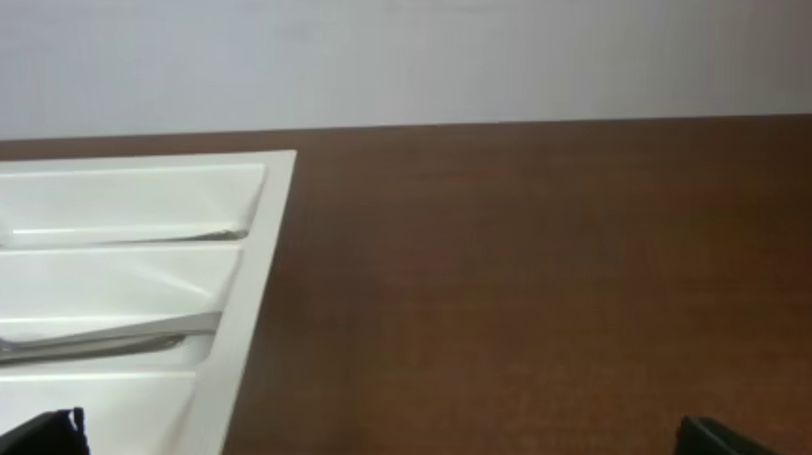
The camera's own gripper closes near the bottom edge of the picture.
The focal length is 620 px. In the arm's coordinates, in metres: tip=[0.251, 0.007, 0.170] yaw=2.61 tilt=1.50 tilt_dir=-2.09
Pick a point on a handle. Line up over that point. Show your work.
Handle: pixel (147, 344)
Where the gripper would land: below the image
Offset right in the image ≈ -0.158 m
Offset up in the image ≈ 0.226 m
Image right, in the arm's axes = (cos(yaw), sin(yaw)) = (cos(2.61), sin(2.61)) = (-0.862, 0.507)
Image up, in the arm's axes = (-sin(yaw), cos(yaw)) = (-0.507, -0.862)
Move = offset right * image right + offset up * image up = -0.158 * (-0.862, 0.507) + 0.226 * (-0.507, -0.862) = (0.022, -0.275) m
Target = tip + move = (0.251, 0.007) + (0.022, -0.275) = (0.273, -0.268) m
Length of the move = sqrt(0.022^2 + (-0.275)^2) = 0.276 m
Lined up already (within 0.02 m)? 0.276 >= 0.02, so no
